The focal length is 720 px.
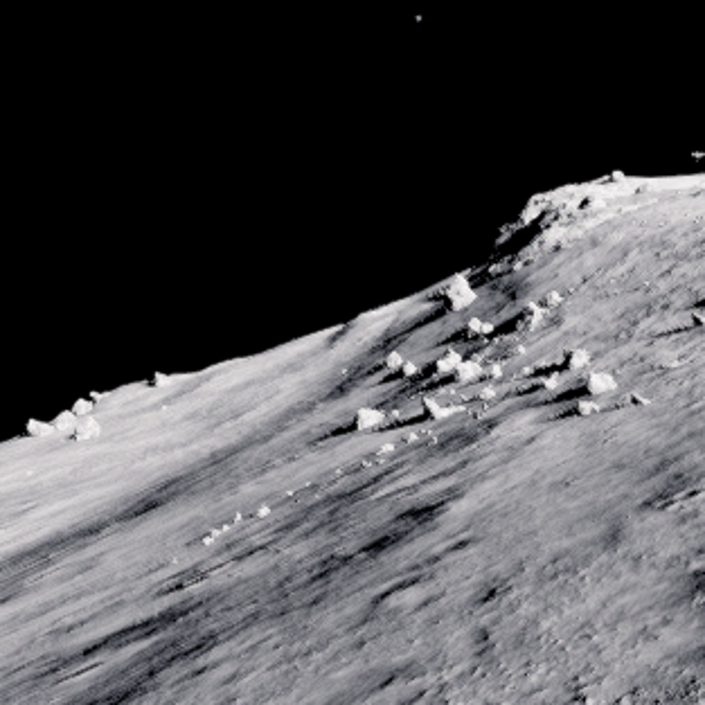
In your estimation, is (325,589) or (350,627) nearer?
(350,627)

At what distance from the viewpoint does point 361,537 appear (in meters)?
17.6

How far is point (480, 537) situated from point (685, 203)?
2904 inches

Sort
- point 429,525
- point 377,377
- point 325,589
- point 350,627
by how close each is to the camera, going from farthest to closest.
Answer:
1. point 377,377
2. point 429,525
3. point 325,589
4. point 350,627

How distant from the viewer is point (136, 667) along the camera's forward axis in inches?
549

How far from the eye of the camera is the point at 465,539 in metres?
14.7

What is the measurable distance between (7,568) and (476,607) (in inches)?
1361

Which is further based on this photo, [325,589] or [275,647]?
[325,589]

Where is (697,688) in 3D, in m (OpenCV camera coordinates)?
(3.23, 3.08, 7.53)

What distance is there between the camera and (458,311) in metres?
77.3

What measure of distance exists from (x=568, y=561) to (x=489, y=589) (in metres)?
1.27

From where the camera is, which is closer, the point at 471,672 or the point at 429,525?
the point at 471,672

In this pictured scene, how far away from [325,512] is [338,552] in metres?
5.00

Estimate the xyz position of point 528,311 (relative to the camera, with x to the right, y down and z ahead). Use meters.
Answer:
(12.78, -3.27, 53.46)

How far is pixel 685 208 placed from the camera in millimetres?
74149

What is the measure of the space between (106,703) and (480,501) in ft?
28.0

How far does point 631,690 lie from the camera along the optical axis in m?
7.86

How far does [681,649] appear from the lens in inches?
325

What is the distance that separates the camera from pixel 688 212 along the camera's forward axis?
70605mm

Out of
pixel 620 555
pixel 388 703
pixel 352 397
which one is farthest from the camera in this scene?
pixel 352 397

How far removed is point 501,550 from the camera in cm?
1329

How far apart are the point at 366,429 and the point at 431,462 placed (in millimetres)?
15107

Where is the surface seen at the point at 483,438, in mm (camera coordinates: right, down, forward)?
(4242, 2625, 24588)
